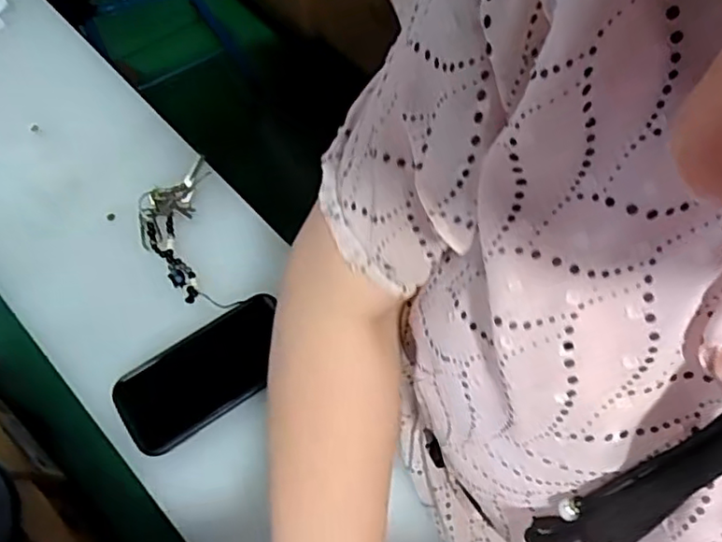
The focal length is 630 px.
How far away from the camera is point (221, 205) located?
66.3 centimetres

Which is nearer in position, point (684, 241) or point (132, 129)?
point (684, 241)

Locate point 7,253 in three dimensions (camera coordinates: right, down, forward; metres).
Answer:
(-0.348, -0.017, 0.647)

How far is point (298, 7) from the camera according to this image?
1.506m

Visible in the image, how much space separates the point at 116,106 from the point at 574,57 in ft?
2.130

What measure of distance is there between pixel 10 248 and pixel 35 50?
0.848ft

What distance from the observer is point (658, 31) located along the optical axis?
0.558ft

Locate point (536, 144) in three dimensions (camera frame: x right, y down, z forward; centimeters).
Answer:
(5.5, -3.9, 19.2)

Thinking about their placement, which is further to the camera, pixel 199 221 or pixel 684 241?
pixel 199 221

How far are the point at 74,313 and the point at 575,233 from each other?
0.537 m

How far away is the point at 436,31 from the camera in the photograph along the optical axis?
0.216 m

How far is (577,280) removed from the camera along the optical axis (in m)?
0.212

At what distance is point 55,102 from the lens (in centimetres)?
73.5

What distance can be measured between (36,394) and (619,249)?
1.955 ft

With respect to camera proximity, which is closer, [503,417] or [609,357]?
[609,357]

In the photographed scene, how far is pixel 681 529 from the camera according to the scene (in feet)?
0.745

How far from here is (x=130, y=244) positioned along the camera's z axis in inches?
25.61

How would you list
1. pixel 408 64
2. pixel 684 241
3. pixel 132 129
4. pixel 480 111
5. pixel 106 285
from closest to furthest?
pixel 684 241
pixel 480 111
pixel 408 64
pixel 106 285
pixel 132 129

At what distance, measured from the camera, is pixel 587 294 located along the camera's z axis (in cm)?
21.2

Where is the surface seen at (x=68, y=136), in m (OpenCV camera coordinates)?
(-0.320, -0.147, 0.715)

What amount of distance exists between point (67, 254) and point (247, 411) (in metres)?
0.248

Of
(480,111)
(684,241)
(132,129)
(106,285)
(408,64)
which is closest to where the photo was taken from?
(684,241)

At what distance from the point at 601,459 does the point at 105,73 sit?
0.690 m
